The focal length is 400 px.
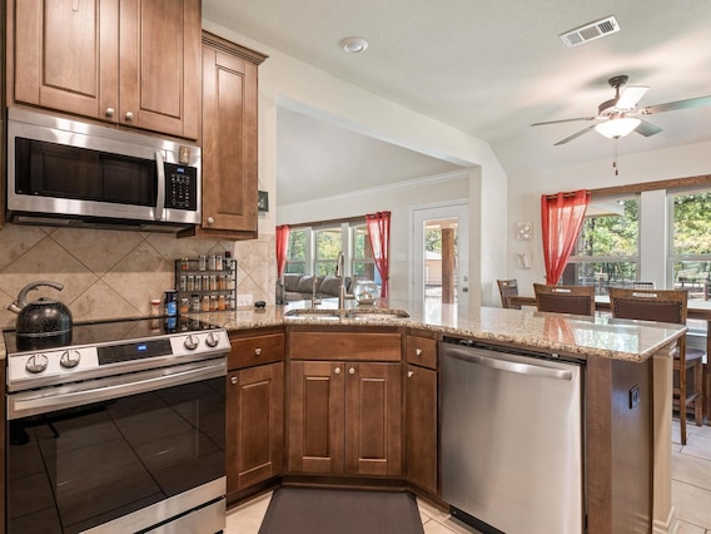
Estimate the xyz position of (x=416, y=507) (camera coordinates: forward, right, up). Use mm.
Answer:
(2060, 308, -1228)

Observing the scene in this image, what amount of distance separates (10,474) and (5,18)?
5.71 ft

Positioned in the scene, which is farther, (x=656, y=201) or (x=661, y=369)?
(x=656, y=201)

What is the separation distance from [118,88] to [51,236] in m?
0.80

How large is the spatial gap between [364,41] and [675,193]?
149 inches

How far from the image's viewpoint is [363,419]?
2134mm

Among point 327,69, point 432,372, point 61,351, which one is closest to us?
point 61,351

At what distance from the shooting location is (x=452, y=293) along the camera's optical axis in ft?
18.3

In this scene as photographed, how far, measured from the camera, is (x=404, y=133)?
389 centimetres

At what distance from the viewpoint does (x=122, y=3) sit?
184cm

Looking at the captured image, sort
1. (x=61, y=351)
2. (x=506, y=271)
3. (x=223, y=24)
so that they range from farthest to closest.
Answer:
(x=506, y=271) > (x=223, y=24) > (x=61, y=351)

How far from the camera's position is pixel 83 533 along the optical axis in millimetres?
1428

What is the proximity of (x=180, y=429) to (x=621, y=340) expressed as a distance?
186 cm

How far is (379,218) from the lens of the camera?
644 cm

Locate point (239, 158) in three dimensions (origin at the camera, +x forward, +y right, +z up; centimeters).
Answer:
(233, -69, 64)

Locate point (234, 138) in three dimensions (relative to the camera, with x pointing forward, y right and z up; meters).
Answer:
(2.31, -0.71, 0.75)

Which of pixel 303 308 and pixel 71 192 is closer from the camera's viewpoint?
pixel 71 192

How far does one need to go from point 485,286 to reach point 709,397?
2.24 meters

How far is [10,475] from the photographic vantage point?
1.30 m

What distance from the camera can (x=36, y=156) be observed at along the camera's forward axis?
1.60m

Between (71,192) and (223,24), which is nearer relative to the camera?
(71,192)

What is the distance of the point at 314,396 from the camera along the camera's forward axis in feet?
7.02

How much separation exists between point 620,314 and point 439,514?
2.11 m
